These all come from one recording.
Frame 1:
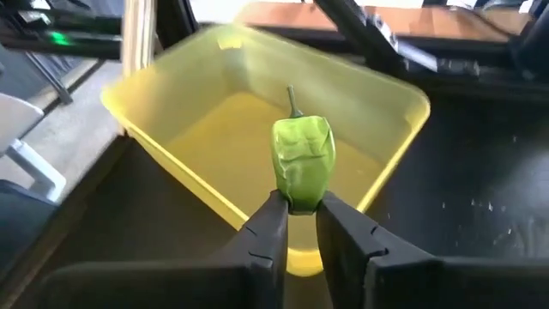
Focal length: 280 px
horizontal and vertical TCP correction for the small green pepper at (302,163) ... Left 0.004m, then up 0.023m.
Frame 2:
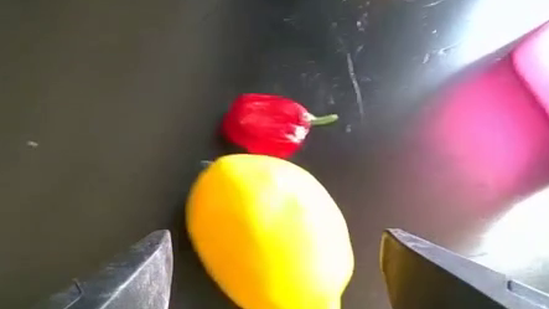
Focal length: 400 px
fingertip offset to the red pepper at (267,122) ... Left 0.001m, then up 0.017m, then forward 0.078m.
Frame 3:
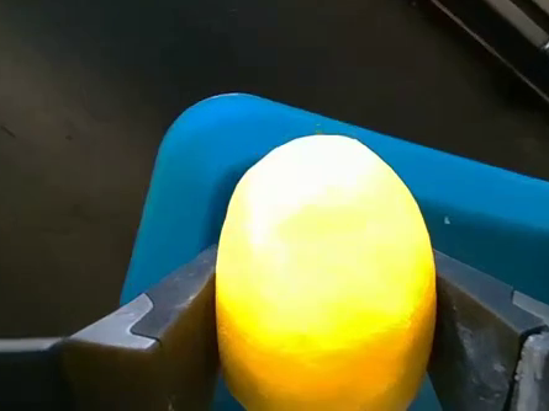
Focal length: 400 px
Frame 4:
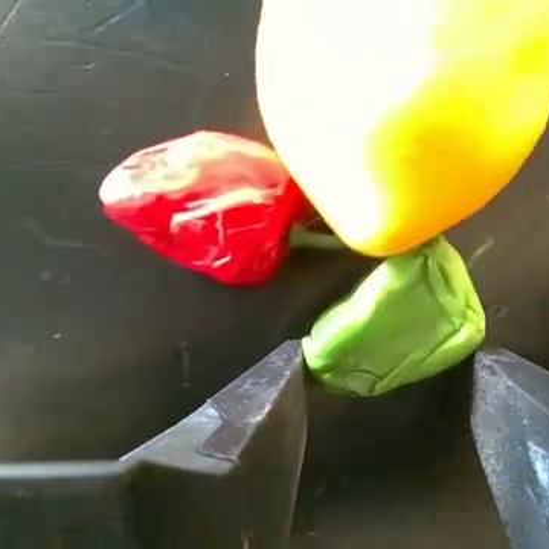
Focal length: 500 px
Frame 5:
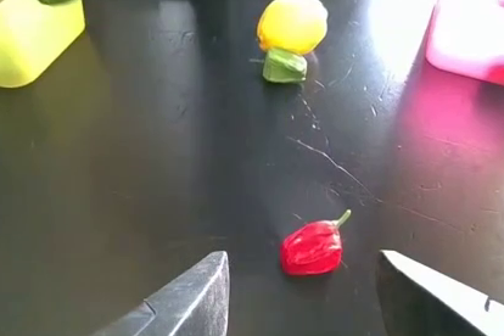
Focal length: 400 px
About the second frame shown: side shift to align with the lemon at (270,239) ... Left 0.002m.
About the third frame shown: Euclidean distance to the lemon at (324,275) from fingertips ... 0.030m.
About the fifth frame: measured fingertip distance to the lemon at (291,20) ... 0.277m.
